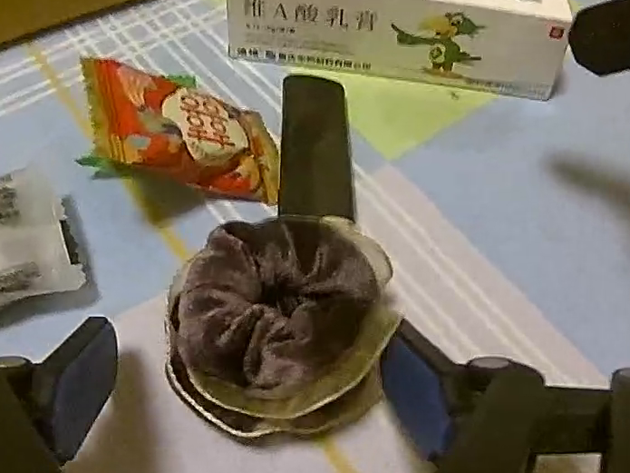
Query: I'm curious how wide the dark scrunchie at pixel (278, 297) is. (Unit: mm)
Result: Around 38 mm, I'd say.
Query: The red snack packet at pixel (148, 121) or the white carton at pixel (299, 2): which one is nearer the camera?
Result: Pretty sure it's the red snack packet.
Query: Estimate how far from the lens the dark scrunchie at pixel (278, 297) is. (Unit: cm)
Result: That's 14.3 cm.
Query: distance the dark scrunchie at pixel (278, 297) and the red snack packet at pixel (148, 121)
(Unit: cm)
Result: Around 7.2 cm, point to point.
